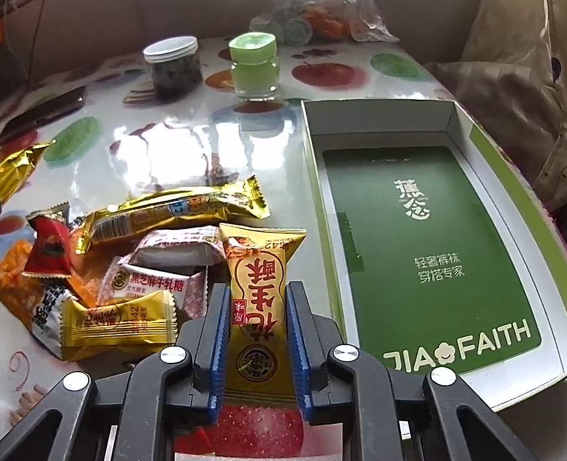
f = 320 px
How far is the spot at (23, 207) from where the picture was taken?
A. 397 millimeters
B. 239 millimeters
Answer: B
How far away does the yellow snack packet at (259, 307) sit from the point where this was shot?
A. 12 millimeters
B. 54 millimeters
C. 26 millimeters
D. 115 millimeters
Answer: D
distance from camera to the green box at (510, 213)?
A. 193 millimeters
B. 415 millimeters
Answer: A
